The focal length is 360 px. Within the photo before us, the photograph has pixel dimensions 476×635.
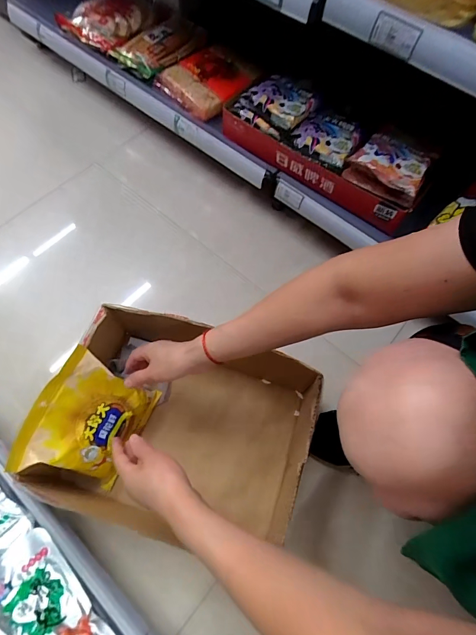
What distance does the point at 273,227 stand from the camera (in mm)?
799

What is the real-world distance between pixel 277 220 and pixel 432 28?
16.54 inches

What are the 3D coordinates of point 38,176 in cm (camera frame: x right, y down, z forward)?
(-82.9, -58.8, 148.1)

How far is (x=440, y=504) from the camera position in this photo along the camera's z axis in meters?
0.254

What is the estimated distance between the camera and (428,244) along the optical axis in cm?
30.0

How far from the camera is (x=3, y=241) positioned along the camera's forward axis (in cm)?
81.1

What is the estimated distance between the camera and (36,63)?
1111mm

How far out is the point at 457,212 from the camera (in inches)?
25.35

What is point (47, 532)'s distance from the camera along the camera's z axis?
1.419 ft

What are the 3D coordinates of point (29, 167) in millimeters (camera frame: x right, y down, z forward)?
(-848, -609, 1450)

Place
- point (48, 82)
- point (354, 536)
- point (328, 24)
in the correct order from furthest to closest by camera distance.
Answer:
point (48, 82)
point (354, 536)
point (328, 24)

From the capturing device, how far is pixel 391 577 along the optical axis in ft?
1.776

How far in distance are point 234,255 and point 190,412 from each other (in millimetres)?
347

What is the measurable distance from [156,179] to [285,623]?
871 millimetres

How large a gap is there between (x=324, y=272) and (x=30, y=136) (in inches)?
57.34

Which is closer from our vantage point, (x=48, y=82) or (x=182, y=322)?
(x=182, y=322)

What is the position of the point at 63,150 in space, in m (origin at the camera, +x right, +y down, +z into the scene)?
(-0.677, -0.647, 1.378)

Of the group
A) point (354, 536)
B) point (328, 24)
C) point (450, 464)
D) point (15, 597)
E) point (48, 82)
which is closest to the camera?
point (450, 464)

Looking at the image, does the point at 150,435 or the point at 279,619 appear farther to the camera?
the point at 150,435

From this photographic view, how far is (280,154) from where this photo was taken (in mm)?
691

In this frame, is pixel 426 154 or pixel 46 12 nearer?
pixel 426 154

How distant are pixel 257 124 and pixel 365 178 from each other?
0.233 m

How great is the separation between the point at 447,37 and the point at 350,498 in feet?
2.244
